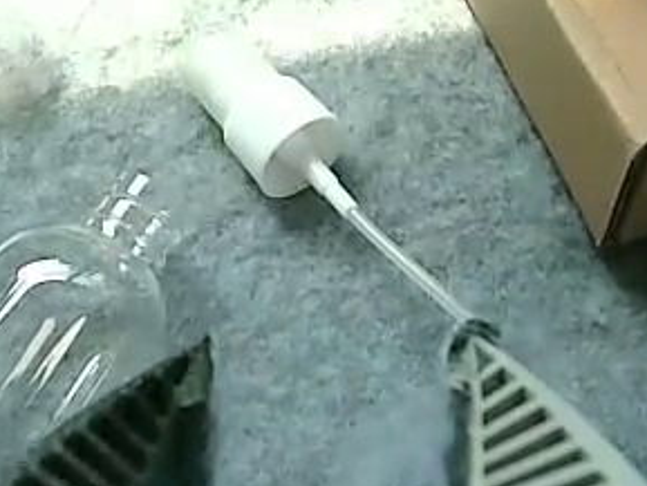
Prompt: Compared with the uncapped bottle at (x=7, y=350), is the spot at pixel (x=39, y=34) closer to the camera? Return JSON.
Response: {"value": false}

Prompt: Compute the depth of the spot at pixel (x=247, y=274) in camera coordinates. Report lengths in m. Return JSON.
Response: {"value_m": 0.22}

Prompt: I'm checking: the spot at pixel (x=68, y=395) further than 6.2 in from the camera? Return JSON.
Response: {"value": true}

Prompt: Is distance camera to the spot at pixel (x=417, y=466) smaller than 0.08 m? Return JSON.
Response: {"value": false}

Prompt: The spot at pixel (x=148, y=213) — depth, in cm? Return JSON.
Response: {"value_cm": 23}

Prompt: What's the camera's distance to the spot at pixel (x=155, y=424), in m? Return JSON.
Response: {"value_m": 0.12}

